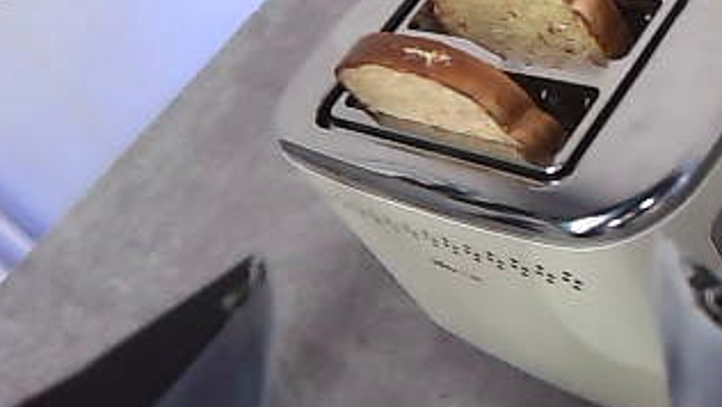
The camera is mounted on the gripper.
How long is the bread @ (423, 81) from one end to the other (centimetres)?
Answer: 9.9
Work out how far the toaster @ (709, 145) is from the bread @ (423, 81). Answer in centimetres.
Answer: 11.5
